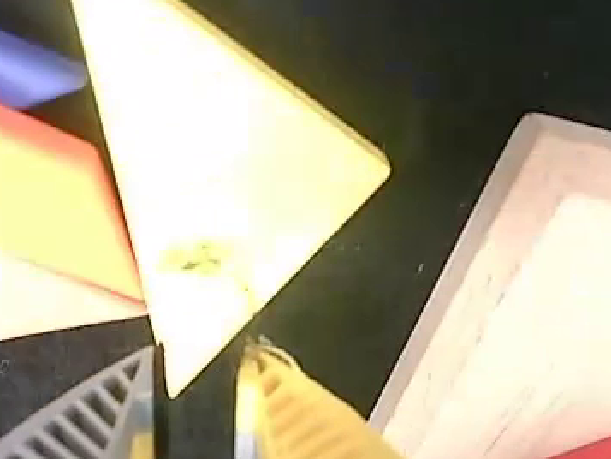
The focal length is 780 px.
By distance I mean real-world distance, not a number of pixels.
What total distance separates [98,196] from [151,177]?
0.033 ft

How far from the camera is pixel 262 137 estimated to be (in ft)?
0.442

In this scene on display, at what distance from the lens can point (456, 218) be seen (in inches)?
6.08

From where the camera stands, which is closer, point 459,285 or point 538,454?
point 459,285

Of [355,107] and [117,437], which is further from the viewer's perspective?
[355,107]

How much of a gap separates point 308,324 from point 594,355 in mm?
59

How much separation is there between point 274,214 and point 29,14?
0.055 metres

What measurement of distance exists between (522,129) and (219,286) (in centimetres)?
6.2

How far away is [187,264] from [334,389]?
0.168ft

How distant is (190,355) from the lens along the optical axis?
0.521ft

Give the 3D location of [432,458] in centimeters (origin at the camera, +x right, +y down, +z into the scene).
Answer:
(2.9, 5.3, 18.5)

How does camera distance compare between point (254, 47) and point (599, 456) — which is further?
point (599, 456)

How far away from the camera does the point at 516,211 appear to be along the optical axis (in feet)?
0.491

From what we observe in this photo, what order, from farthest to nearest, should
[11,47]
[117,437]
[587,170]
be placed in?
[587,170]
[11,47]
[117,437]

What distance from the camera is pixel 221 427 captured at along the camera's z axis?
179 mm

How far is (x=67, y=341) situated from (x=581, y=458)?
119mm

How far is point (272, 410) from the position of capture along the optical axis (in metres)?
0.116

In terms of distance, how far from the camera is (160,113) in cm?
13.0

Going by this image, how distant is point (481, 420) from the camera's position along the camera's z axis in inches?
7.08

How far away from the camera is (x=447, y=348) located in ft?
0.544

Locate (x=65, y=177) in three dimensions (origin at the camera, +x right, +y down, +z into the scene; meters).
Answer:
(-0.041, -0.009, 0.131)

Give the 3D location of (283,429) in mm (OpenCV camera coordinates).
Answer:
(-3, 29, 111)

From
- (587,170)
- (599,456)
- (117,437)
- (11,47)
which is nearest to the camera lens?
(117,437)
